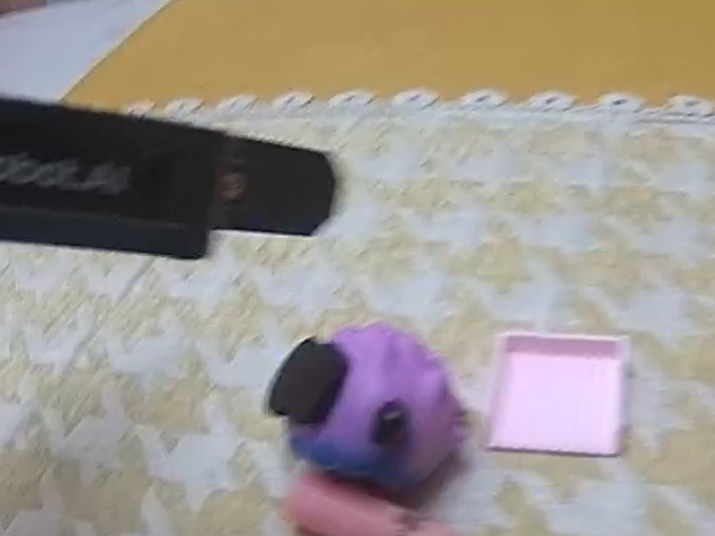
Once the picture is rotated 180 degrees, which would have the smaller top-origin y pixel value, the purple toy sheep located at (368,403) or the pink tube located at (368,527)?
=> The pink tube
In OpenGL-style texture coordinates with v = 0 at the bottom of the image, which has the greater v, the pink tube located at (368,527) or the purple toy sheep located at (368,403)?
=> The purple toy sheep
